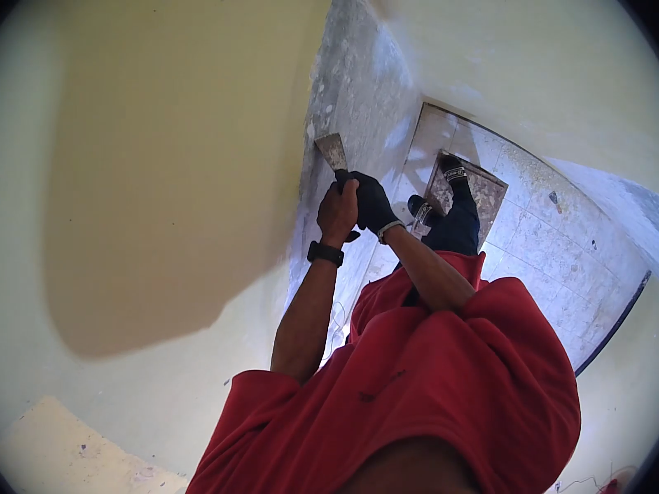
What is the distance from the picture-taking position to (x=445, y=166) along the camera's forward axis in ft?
3.43

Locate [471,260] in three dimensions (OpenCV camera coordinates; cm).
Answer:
(31.0, 2.9, 48.8)

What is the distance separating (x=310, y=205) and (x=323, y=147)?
0.14m

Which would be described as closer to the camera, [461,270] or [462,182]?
[461,270]

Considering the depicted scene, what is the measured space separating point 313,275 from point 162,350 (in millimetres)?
270

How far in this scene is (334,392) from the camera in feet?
0.75

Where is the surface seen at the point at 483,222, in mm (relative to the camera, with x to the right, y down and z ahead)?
(751, -121, 1067)

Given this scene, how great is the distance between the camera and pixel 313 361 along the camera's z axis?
0.35 m

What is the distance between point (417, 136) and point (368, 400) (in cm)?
186.1

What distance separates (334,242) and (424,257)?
5.88 inches

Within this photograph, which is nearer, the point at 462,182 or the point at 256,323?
the point at 256,323

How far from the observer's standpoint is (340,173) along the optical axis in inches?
17.73

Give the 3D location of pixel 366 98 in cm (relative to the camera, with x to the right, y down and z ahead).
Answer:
(9.5, -37.0, 55.0)

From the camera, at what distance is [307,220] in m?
0.55

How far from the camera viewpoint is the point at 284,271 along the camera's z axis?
0.55 meters

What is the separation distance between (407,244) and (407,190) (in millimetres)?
1668

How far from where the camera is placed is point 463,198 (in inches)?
38.24

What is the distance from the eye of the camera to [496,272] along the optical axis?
1792 millimetres

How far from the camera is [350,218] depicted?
42.4 centimetres

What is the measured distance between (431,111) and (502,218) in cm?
96.0
